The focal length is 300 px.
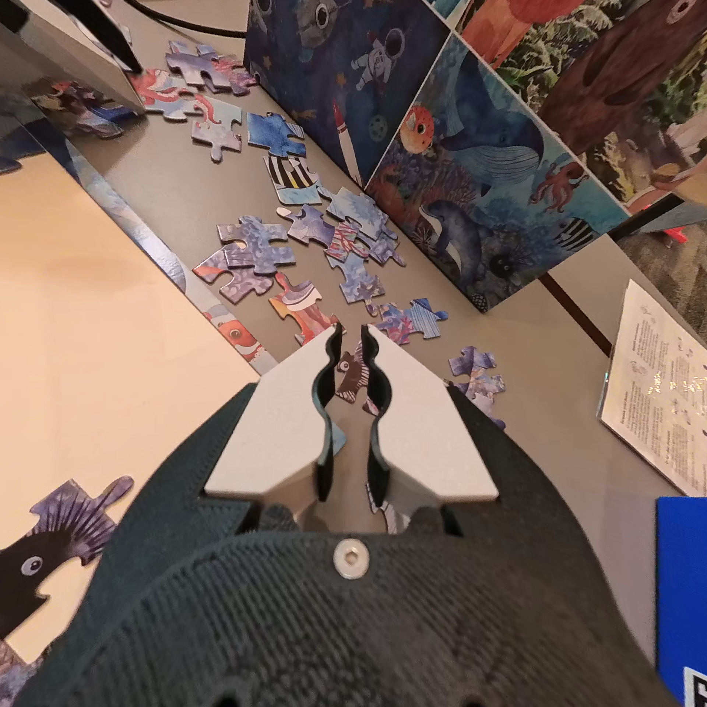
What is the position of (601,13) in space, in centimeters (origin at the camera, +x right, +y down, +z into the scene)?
(11.8, -16.2, 14.1)

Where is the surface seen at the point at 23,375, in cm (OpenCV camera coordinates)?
(-15.8, 1.0, 14.2)

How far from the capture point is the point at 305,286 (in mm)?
211

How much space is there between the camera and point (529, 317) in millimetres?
283

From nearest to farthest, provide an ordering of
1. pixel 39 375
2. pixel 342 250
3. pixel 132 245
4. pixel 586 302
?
1. pixel 39 375
2. pixel 132 245
3. pixel 342 250
4. pixel 586 302

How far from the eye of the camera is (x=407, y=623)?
0.140 feet

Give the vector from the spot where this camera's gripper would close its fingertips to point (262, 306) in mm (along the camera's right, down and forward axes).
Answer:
(-60, -16, 44)

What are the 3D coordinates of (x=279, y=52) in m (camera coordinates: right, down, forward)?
(-0.058, -0.237, 0.233)

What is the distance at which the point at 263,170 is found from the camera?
232mm

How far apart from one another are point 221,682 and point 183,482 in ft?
0.122

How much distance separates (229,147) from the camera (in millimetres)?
226

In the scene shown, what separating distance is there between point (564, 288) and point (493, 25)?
24.2 cm

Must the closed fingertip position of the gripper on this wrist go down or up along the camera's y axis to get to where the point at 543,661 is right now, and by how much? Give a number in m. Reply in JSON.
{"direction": "down", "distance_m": 0.056}

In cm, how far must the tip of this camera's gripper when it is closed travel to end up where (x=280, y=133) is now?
20.3

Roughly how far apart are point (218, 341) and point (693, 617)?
1.204 feet

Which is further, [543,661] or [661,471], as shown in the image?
[661,471]

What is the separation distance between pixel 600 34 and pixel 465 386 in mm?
203

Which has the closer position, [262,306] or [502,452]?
[502,452]

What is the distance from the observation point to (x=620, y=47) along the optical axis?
144mm

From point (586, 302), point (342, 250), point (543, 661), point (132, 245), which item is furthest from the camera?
point (586, 302)

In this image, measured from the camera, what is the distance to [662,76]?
141 mm

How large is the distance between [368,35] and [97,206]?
0.205 metres

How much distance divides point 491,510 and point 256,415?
0.061 meters

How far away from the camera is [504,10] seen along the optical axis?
15.8cm

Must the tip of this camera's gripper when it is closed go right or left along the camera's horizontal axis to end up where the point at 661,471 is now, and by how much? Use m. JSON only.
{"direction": "right", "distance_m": 0.280}

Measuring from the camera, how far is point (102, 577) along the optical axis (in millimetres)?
51

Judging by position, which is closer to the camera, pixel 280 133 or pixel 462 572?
pixel 462 572
